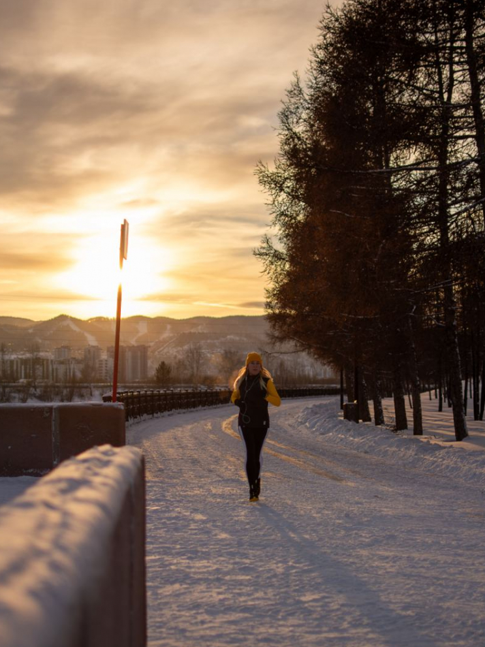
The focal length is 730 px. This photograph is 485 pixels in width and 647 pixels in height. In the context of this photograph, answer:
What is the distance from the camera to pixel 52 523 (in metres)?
1.48

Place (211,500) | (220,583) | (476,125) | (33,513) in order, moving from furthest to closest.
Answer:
(476,125), (211,500), (220,583), (33,513)

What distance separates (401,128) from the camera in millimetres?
14593

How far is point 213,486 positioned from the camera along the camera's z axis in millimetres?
10685

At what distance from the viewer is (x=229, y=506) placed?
351 inches

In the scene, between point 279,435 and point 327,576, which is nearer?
point 327,576

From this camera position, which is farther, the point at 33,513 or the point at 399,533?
the point at 399,533

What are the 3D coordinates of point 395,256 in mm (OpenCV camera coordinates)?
(3272, -1420, 15609)

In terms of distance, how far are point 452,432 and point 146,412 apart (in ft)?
47.1

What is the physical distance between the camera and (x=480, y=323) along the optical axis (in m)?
15.8

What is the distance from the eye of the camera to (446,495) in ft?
33.9

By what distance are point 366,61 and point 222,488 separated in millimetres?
9459

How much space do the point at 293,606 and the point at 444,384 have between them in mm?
57664

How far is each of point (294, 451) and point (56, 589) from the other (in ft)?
51.9

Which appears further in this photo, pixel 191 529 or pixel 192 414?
pixel 192 414

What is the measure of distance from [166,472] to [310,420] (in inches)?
624

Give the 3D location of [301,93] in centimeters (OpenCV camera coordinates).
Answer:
(201, -786, 2494)

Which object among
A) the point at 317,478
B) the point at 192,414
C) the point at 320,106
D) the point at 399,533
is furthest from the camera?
the point at 192,414

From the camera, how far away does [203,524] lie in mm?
7739

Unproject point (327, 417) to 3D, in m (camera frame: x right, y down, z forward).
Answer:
(3.24, 3.58, 27.91)

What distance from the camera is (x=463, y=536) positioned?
729 cm

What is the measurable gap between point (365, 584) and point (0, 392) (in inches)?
2822

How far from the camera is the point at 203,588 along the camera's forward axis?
531 cm
